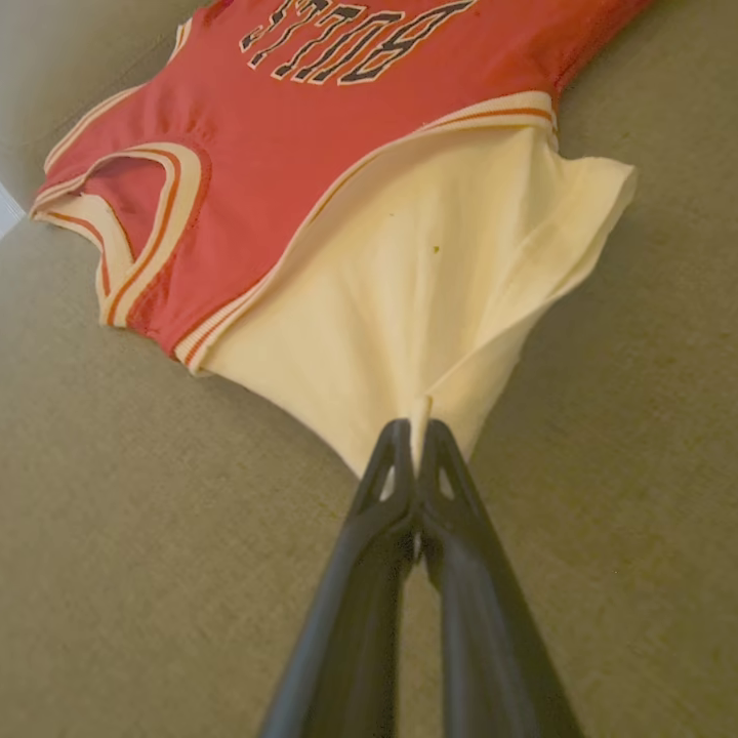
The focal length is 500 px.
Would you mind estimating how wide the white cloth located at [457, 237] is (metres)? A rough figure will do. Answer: 0.13
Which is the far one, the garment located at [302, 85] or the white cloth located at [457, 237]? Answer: garment
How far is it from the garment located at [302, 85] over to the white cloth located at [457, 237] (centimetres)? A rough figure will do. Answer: 15
